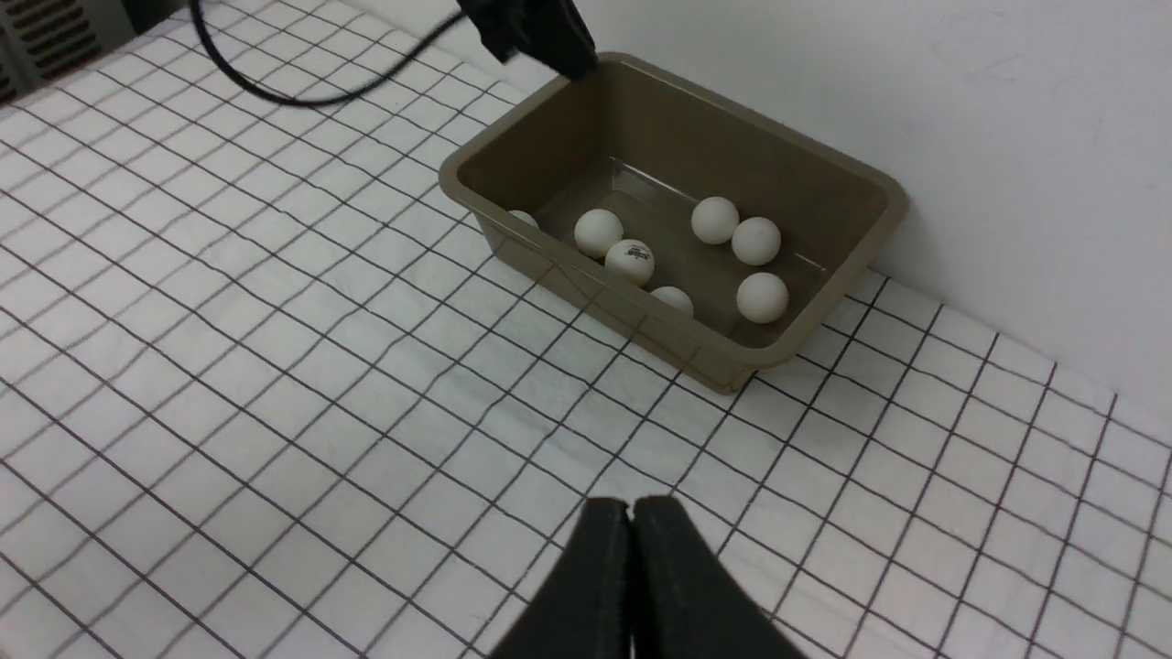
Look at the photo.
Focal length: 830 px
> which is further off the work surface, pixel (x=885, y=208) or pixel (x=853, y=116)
pixel (x=853, y=116)
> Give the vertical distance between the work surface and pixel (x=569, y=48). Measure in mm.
227 millimeters
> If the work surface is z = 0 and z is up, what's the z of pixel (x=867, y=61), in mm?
182 millimeters
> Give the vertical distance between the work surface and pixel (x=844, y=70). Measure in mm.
168 millimeters
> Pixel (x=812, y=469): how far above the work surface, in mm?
0 millimeters
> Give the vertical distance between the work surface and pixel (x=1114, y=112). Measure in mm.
213 millimeters
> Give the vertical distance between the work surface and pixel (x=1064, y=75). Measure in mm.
224 millimeters
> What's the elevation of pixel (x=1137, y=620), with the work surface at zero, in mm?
0 millimeters
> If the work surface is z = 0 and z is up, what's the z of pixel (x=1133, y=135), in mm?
204 millimeters
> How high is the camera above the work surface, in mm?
504 millimeters
